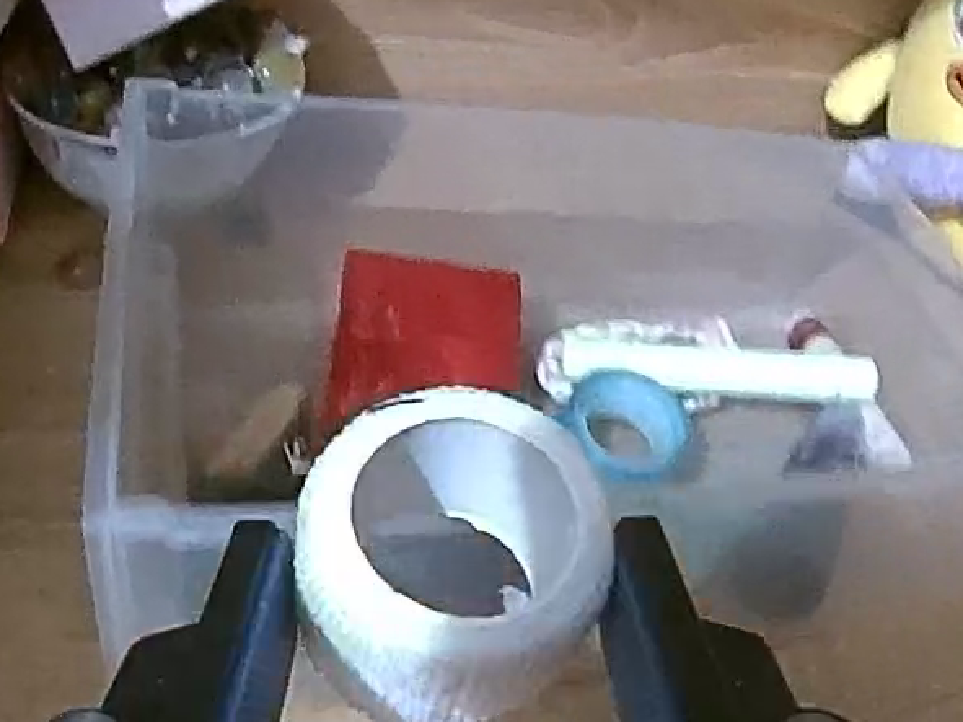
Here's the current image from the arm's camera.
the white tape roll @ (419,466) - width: 35 millimeters
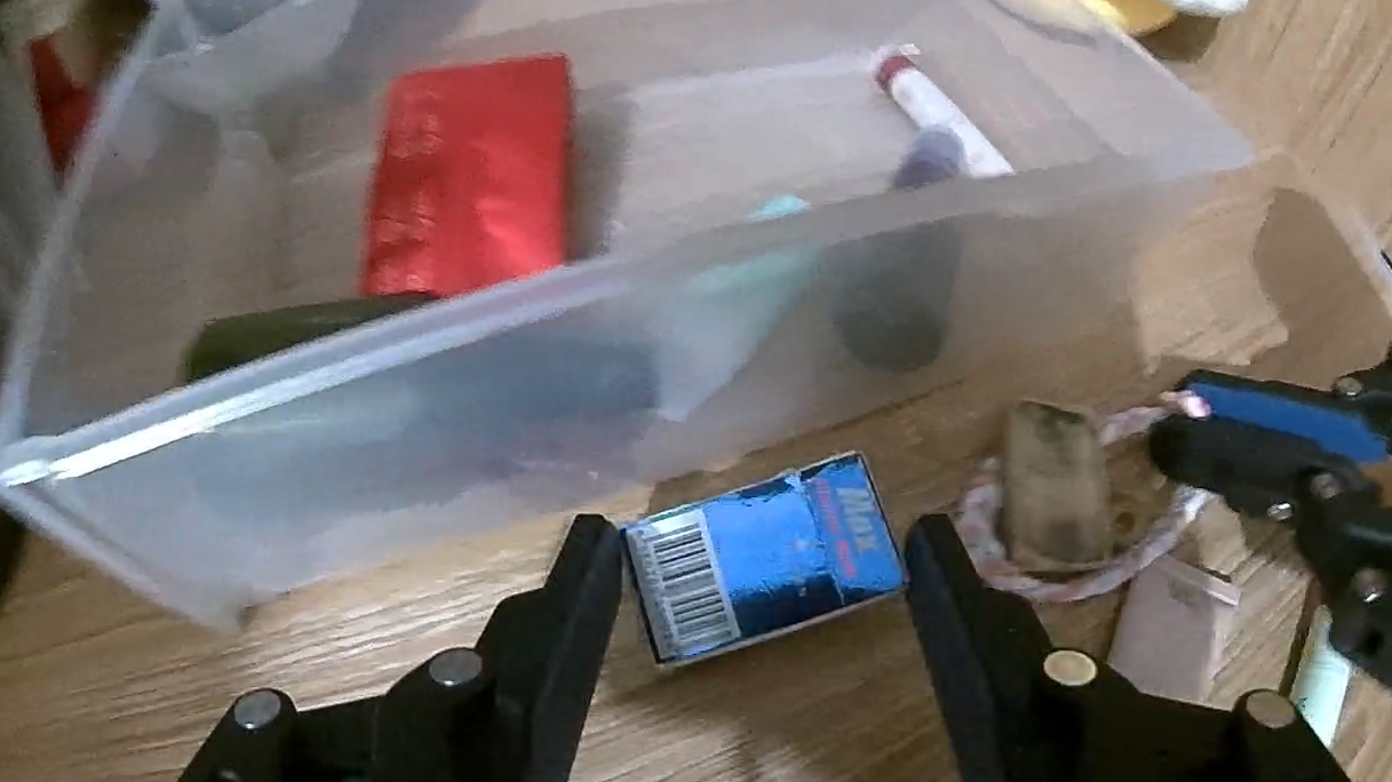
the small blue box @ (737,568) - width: 27 millimeters
